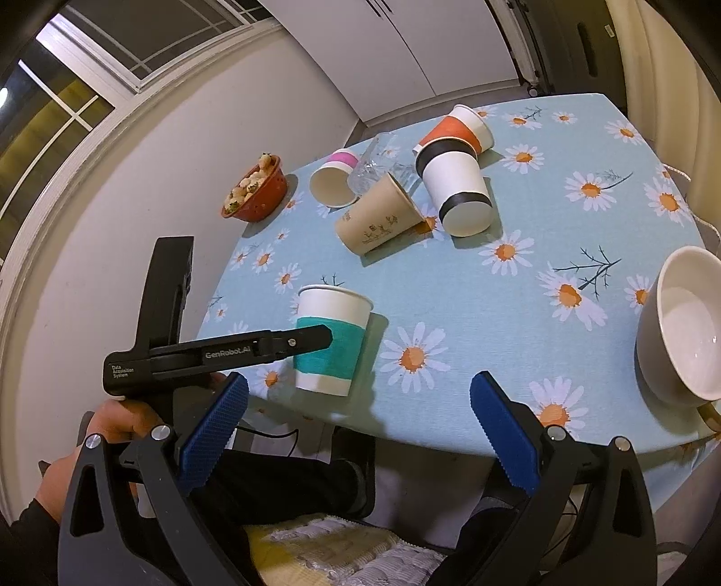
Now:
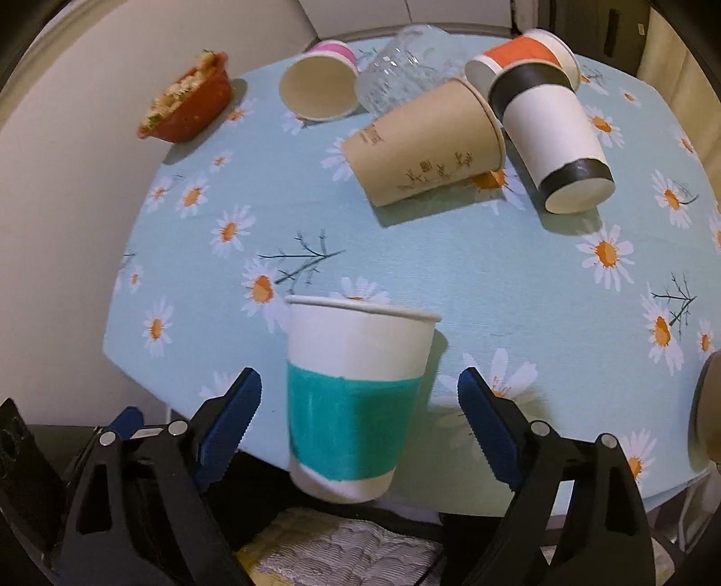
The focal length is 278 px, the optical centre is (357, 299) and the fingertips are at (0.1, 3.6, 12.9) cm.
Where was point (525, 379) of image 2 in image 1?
[436, 338]
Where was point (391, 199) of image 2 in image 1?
[365, 250]
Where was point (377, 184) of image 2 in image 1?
[352, 242]
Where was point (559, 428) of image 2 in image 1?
[464, 371]
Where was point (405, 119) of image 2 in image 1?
[361, 204]
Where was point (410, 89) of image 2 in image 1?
[371, 183]
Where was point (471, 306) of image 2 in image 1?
[405, 301]
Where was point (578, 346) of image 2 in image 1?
[476, 315]
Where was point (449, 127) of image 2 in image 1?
[380, 204]
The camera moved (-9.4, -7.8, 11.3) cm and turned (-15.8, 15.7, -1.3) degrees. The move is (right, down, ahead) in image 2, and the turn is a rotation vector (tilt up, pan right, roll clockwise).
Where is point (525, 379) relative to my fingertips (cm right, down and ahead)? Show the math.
Match in image 1: (436, 338)
Lens distortion: too large to triangulate
Estimated depth ≈ 13.3 cm
Right of the camera ≈ 9.7 cm
Down from the camera ≈ 4.6 cm
From the fingertips = (right, down, depth) − fingertips = (9.7, 4.6, 13.3) − (0.1, 3.6, 12.9) = (9.6, 1.0, 0.4) cm
Would closing now pinch that exact spot? no
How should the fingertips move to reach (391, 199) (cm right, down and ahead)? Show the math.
Match in image 1: (365, 250)
Lens distortion: small
Corrected for the turn = (365, 250) rotated by (15.8, -15.7, 1.3) degrees = (286, 160)
Parallax in x = 286 − 391 = -105 px
Pixels from centre = 286 − 357 = -71 px
Depth = (focal length × move right − pixels from centre × move ahead) ÷ parallax = (278 × (-9.4) − (-71) × 11.3) ÷ (-105) = (-2613.2 − (-802.3)) ÷ (-105) = -1810.9 ÷ (-105) = 17.2 cm
Right of the camera ≈ 2.2 cm
Down from the camera ≈ -6.5 cm
From the fingertips = (right, down, depth) − fingertips = (2.2, -6.5, 17.2) − (0.1, 3.6, 12.9) = (2.1, -10.1, 4.3) cm
Would closing now pinch that exact spot? no
